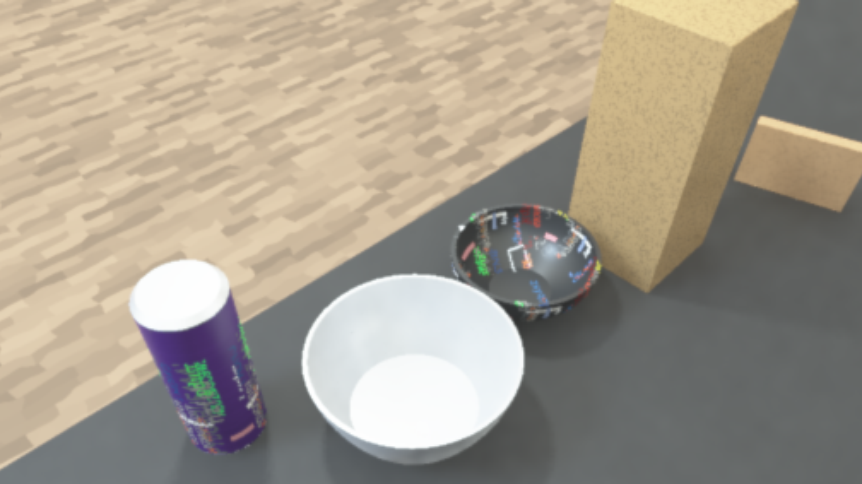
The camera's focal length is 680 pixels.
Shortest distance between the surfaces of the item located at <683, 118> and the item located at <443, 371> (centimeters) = 14.3
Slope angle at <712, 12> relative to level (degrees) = 0
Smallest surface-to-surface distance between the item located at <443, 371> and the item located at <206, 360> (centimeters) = 3.2
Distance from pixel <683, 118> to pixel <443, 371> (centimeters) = 23.9
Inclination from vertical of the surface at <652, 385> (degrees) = 90
